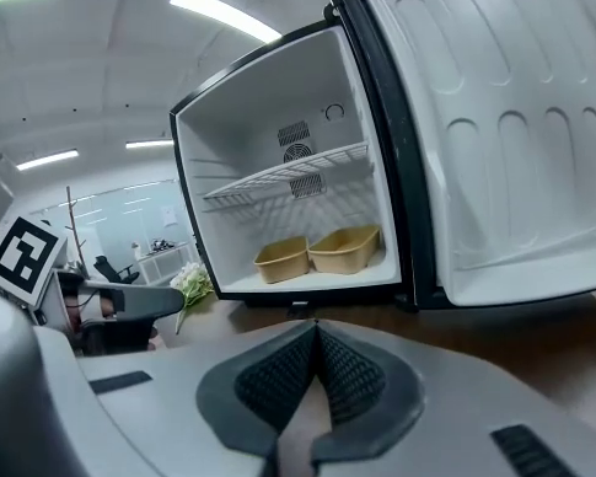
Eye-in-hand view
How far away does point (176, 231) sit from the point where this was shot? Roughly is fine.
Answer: The camera is 436 cm from point (176, 231).
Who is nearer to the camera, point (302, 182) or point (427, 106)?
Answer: Point (427, 106) is nearer the lens.
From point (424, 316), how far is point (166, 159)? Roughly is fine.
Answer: Just about 571 cm.
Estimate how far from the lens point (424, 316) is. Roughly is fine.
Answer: Its depth is about 23 cm.
